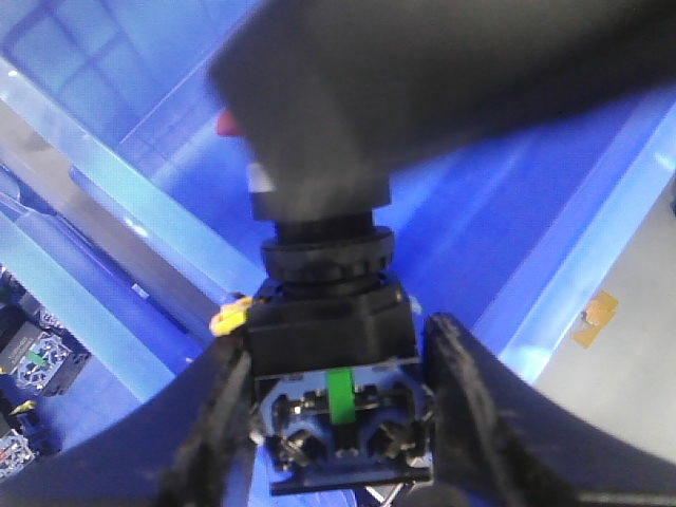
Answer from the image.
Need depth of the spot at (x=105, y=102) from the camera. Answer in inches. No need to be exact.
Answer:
about 14 in
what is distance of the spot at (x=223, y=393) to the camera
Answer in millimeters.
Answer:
about 84 mm
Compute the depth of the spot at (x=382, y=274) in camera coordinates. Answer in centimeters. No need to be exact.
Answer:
about 12 cm
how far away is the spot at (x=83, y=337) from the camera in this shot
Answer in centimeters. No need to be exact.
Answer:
about 20 cm
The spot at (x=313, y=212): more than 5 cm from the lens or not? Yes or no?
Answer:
yes
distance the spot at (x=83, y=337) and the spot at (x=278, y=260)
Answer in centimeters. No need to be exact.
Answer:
about 13 cm
